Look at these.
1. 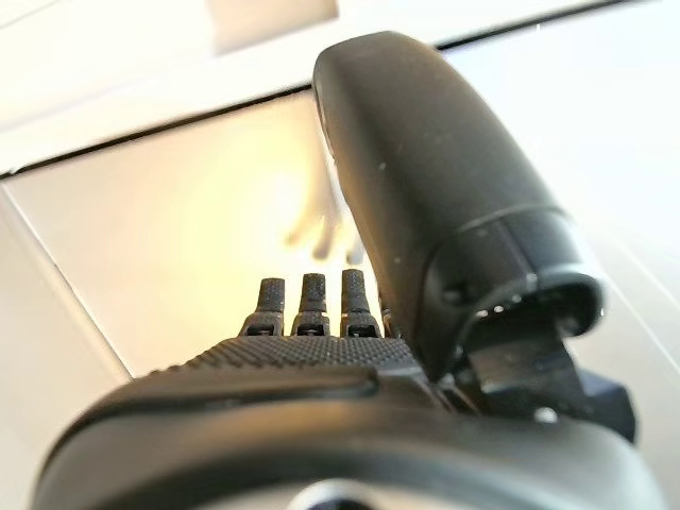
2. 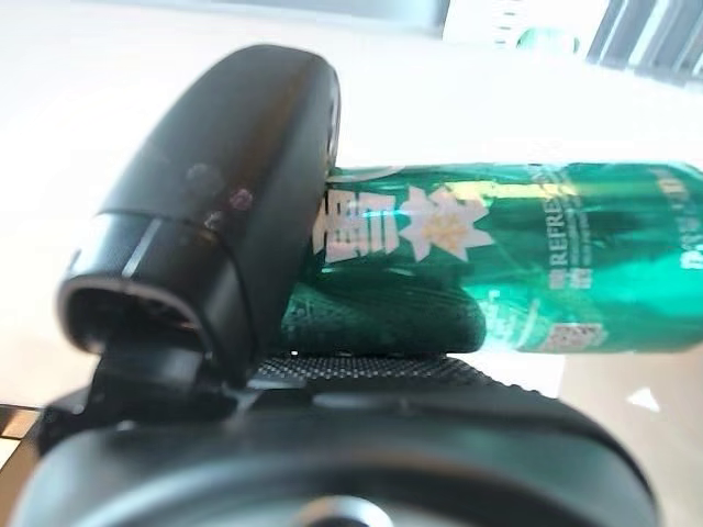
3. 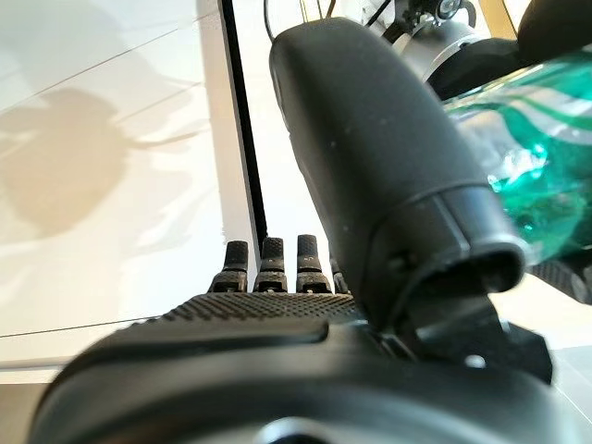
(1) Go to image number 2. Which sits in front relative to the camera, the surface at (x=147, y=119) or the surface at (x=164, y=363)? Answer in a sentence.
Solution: From the camera's viewpoint, the closer of the surface at (x=147, y=119) and the surface at (x=164, y=363) is the surface at (x=164, y=363).
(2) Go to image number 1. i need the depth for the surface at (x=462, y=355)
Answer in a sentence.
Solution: The range from the camera to the surface at (x=462, y=355) is 5.3 cm.
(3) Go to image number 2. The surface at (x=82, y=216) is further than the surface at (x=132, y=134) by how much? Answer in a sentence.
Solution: Compared with the surface at (x=132, y=134), the surface at (x=82, y=216) is farther from the lens by 5.4 cm.
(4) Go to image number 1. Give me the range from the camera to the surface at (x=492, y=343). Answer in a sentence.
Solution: The range from the camera to the surface at (x=492, y=343) is 5.3 cm.
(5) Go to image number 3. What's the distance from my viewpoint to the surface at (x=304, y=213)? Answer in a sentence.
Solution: The camera's distance to the surface at (x=304, y=213) comes out to 31.9 cm.
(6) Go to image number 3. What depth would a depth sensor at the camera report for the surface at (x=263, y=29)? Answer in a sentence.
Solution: The depth of the surface at (x=263, y=29) is 36.1 cm.
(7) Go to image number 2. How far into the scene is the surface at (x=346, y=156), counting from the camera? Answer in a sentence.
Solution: In camera coordinates, the surface at (x=346, y=156) has a depth of 27.7 cm.
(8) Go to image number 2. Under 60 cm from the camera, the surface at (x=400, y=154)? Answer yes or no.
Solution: yes
